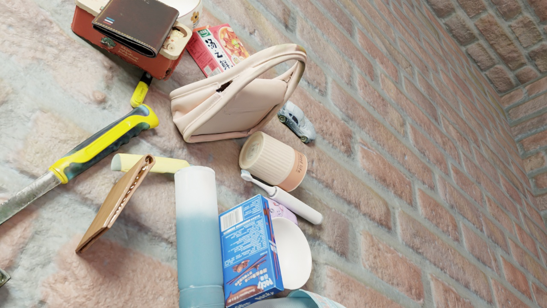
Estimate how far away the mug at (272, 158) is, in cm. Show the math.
Opposite edges: (243, 145), (304, 177)
Physical size across the view ≈ 13.3 cm
Size in pixels = √((304 − 243)² + (177 − 145)²) = 69 px
Focal length ≈ 390 px
Distance from the camera = focal length × physical size / size in pixels = 390 × 13.3 / 69 = 75.2 cm
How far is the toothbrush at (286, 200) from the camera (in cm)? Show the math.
Opposite edges: (241, 172), (321, 221)
Physical size across the view ≈ 18.1 cm
Size in pixels = √((321 − 241)² + (221 − 172)²) = 94 px
Distance from the camera = focal length × physical size / size in pixels = 390 × 18.1 / 94 = 75.1 cm
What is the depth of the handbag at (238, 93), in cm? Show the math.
Opposite edges: (172, 121), (306, 60)
Physical size across the view ≈ 24.6 cm
Size in pixels = √((306 − 172)² + (121 − 60)²) = 147 px
Distance from the camera = focal length × physical size / size in pixels = 390 × 24.6 / 147 = 65.3 cm
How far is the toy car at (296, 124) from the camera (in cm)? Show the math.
Opposite edges: (281, 107), (315, 138)
Physical size across the view ≈ 10.5 cm
Size in pixels = √((315 − 281)² + (138 − 107)²) = 46 px
Distance from the camera = focal length × physical size / size in pixels = 390 × 10.5 / 46 = 89.0 cm
